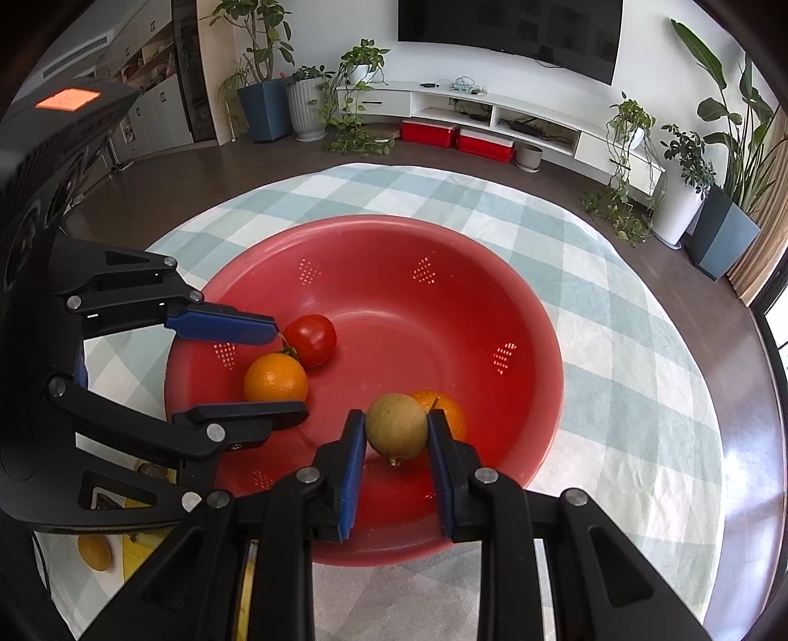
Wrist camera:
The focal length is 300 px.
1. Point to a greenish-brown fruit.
<397, 434>
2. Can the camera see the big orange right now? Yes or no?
yes
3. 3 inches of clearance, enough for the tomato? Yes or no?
yes
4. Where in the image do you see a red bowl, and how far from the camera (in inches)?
<384, 222>, 7.5 inches
